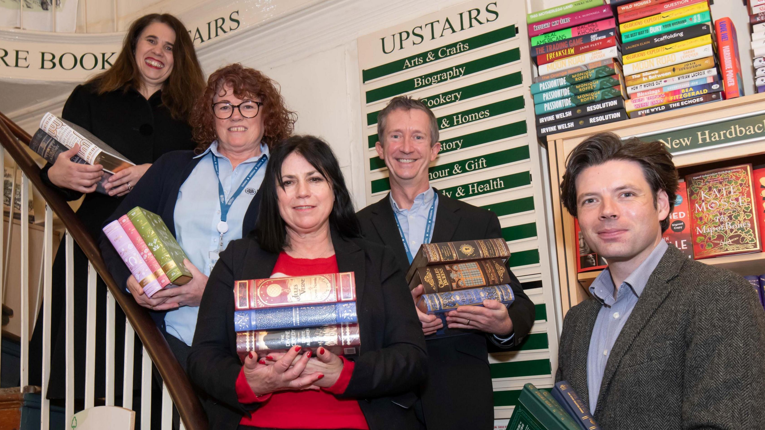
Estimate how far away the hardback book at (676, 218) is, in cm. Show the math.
Endpoints: (681, 178), (689, 258)
Real span ≈ 26.6 cm
Span in the image = √((689 − 681)² + (258 − 178)²) = 80 px
Focal length ≈ 690 px
Distance from the camera = focal length × real span / span in the image = 690 × 26.6 / 80 = 229.4 cm
